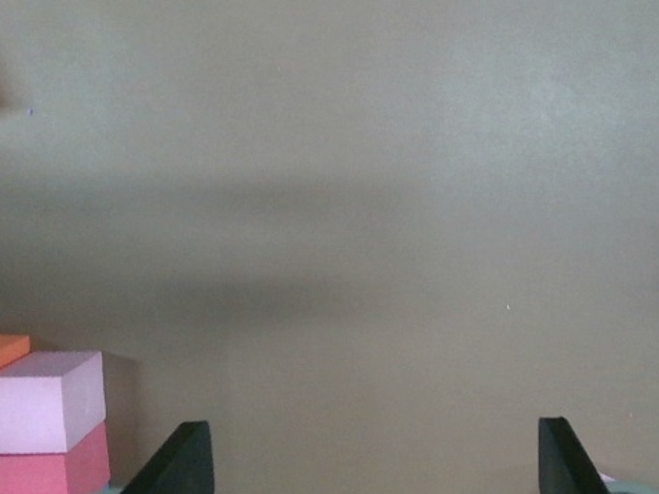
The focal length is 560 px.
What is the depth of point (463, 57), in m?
0.454
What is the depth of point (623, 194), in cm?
47.1
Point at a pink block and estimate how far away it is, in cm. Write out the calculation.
Pixel: (45, 400)
Edges: (45, 352), (45, 453)
Size in the image = 453 - 352 = 101 px
Actual size ~ 8.2 cm
Distance = focal length * actual size / size in the image = 560 * 8.2 / 101 = 45.5 cm
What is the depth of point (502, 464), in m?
0.504
